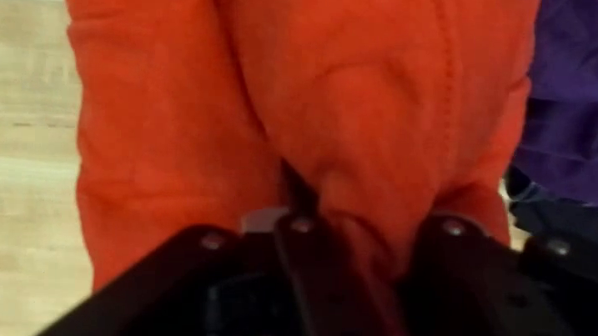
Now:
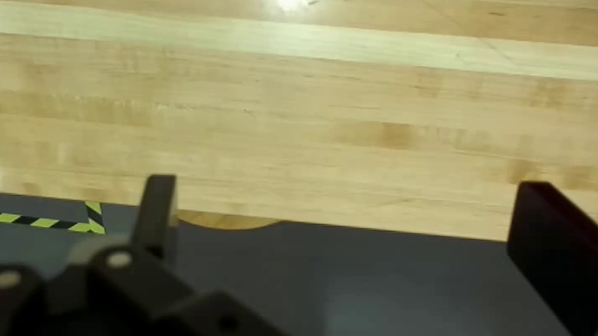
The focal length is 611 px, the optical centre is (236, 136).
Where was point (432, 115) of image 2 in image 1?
hidden
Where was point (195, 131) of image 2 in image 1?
[69, 273]
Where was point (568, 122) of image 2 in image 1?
hidden
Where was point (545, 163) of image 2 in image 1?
hidden
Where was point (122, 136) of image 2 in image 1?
out of view
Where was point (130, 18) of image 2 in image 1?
out of view
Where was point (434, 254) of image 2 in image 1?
out of view
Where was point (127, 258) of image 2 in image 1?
on the gripper
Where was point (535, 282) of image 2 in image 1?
on the gripper
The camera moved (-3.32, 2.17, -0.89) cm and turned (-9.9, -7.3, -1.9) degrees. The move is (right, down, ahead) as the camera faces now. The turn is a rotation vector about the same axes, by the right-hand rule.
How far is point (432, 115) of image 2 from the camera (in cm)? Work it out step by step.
Match in image 1: hidden, so can't triangulate
Depth by eye ~ 44.8 cm
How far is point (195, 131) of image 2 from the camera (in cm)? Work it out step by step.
Match in image 1: (69, 273)
Lens distortion: small
Corrected for the turn = (69, 273) rotated by (9.9, 7.3, 1.9) degrees = (151, 159)
Disparity in x = 151 - 195 = -44 px
Pixels from centre = 151 - 236 = -85 px
Depth = (focal length * move right - pixels from centre * move ahead) / disparity = (611 * (-3.32) - (-85) * (-0.89)) / (-44) = (-2028.52 - 75.65) / (-44) = -2104.17 / (-44) = 47.8 cm
